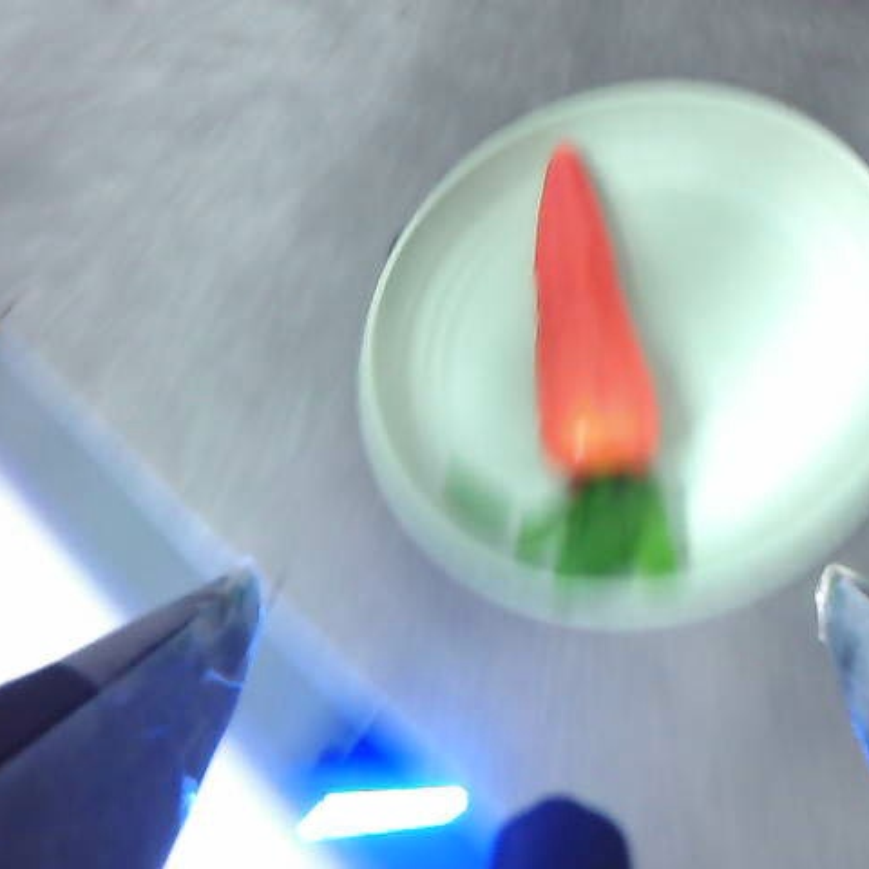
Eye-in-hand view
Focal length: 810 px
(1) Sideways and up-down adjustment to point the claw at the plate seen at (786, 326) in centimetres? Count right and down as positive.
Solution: +8.7, -0.1
